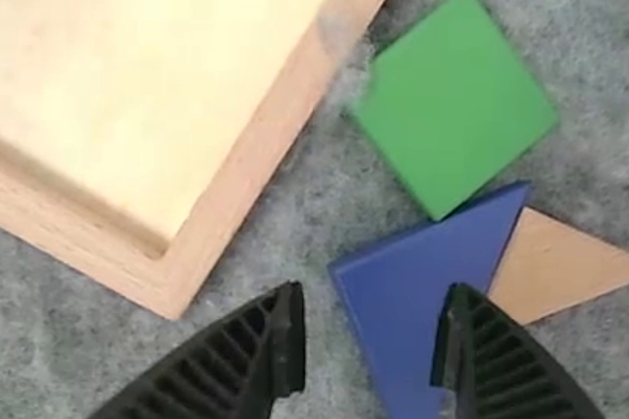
Quick check: width of the green square seen at (452, 108), in centimetres? Digits only. 3.6
How distant is the square wooden tray seen at (101, 19) from the small tan triangle seen at (555, 268), in centimetres? Digits only. 11.2
How far off is the square wooden tray seen at (101, 19) from whoever took this picture, in centimetres? Digits only. 14.8
